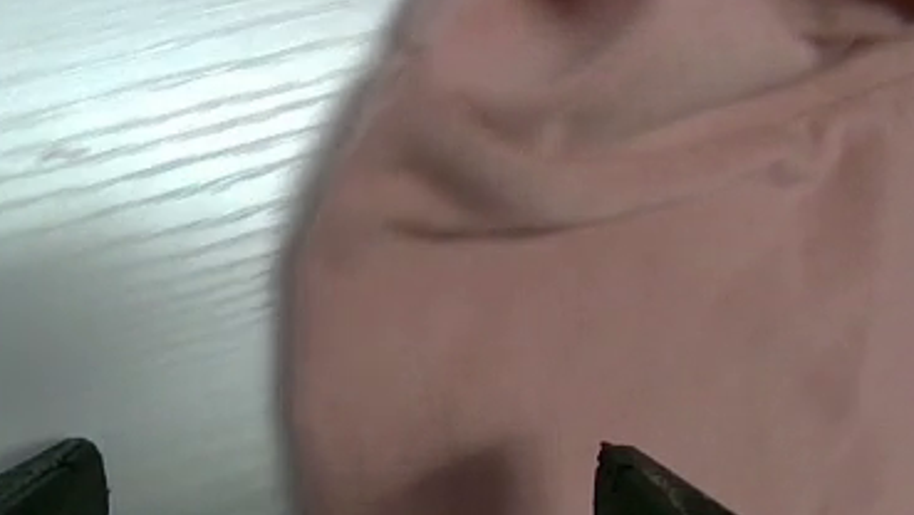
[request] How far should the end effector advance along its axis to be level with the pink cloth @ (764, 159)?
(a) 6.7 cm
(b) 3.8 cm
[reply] a
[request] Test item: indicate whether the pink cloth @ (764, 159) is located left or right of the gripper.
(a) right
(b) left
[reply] a
